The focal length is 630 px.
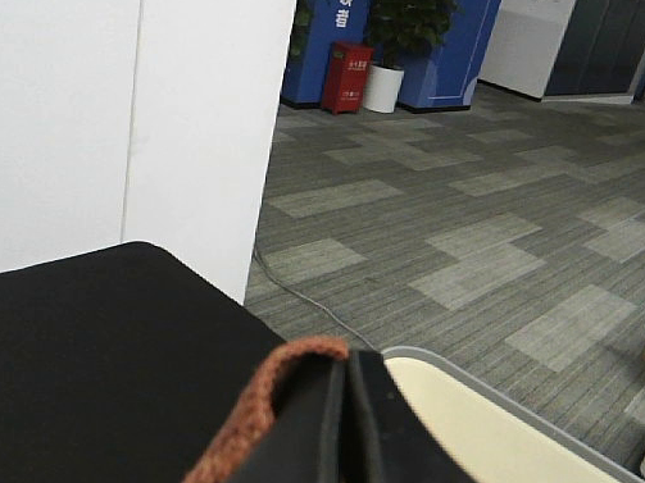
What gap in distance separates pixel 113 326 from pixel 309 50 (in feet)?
14.943

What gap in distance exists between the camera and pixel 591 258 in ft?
11.660

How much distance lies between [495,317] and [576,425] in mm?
655

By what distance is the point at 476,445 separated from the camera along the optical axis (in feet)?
2.190

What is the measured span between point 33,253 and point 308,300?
1.530 meters

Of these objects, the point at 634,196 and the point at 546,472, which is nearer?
the point at 546,472

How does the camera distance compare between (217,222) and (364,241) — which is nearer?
(217,222)

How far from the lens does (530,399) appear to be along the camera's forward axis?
225.4 cm

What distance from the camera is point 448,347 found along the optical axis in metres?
2.453

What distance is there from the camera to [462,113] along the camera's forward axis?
20.864ft

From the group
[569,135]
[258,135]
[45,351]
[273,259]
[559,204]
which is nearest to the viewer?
[45,351]

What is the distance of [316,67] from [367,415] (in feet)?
17.802

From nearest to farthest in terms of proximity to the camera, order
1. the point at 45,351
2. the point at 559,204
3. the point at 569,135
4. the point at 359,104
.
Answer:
the point at 45,351
the point at 559,204
the point at 359,104
the point at 569,135

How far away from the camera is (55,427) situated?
76.3 cm

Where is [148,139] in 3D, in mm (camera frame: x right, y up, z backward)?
(-326, 192, -1195)

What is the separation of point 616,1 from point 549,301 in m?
5.643

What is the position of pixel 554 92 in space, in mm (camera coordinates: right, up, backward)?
(2691, 1725, -7276)

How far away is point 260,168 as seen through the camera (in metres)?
1.476

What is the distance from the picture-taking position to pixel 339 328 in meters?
2.431

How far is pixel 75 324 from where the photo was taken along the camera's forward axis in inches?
37.10

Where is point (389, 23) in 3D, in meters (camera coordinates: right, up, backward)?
(0.584, 1.910, -5.513)

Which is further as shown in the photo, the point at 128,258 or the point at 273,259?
the point at 273,259

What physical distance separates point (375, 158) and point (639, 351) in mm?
2299
